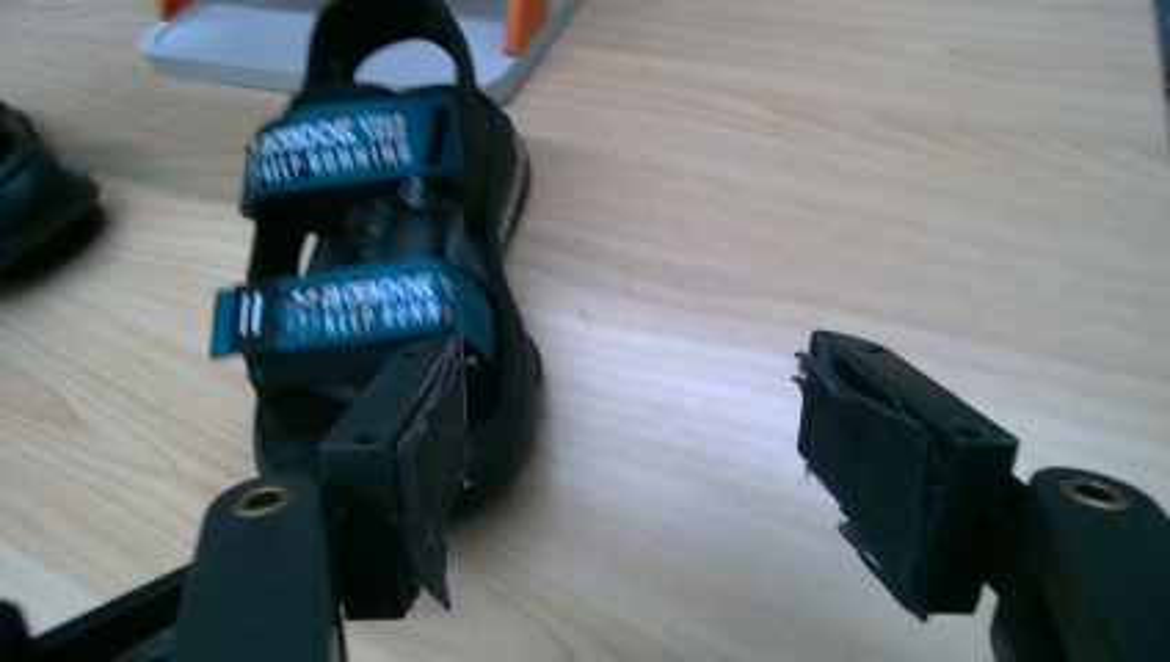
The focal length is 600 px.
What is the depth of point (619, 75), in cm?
29.2
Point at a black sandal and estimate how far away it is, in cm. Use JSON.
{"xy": [387, 172], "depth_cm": 15.0}
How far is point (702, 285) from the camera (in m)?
0.214
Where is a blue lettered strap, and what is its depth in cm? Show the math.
Location: (384, 302)
Edge pixels: (351, 346), (353, 268)
Size in pixels = sqrt((353 - 351)^2 + (346 - 268)^2) = 78 px
Real size: about 1.9 cm
Depth = focal length * real size / size in pixels = 600 * 1.9 / 78 = 14.6 cm
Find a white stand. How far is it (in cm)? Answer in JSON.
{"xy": [233, 42], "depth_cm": 33.9}
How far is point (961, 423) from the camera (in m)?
0.070
